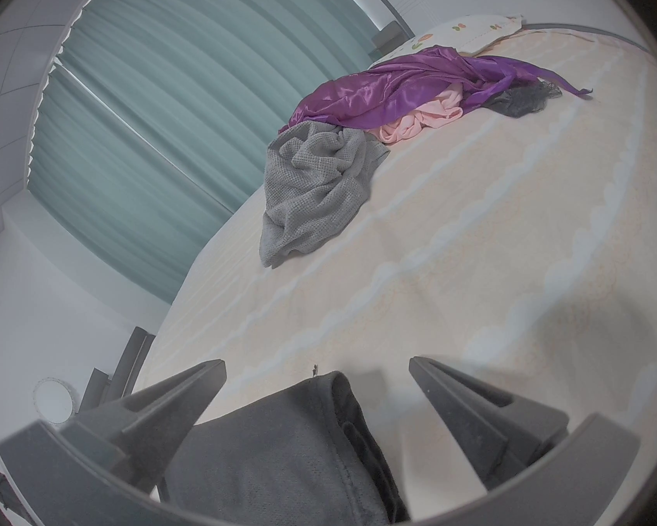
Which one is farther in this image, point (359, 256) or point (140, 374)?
point (140, 374)

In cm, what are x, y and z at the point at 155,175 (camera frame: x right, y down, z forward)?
(-135.1, -69.6, 117.4)

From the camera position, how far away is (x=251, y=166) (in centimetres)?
130.6

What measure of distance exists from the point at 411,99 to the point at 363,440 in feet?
1.21

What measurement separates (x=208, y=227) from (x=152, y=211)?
21.85 inches

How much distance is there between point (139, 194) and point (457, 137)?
207.5 cm

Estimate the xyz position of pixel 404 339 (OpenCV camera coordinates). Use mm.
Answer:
(46, 45, 112)

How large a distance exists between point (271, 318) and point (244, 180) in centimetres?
144.2

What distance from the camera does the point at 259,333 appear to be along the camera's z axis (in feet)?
0.70

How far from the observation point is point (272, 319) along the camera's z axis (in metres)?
0.21

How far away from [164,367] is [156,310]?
7.166 feet

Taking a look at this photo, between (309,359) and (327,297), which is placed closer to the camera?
(309,359)

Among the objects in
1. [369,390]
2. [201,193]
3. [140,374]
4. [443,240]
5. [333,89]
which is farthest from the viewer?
[201,193]

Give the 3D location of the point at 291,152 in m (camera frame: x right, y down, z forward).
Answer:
(-0.043, -0.134, 0.223)

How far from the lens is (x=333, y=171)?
20.8cm

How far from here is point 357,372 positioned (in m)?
0.12

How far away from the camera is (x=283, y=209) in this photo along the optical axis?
0.22m

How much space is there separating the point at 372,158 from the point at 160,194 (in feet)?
5.93

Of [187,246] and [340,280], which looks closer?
[340,280]

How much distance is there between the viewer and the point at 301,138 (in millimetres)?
226

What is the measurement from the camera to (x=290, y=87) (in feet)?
3.33

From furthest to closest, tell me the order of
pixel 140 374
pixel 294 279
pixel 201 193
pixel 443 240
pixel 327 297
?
pixel 201 193, pixel 140 374, pixel 294 279, pixel 327 297, pixel 443 240

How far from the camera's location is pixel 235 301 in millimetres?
312
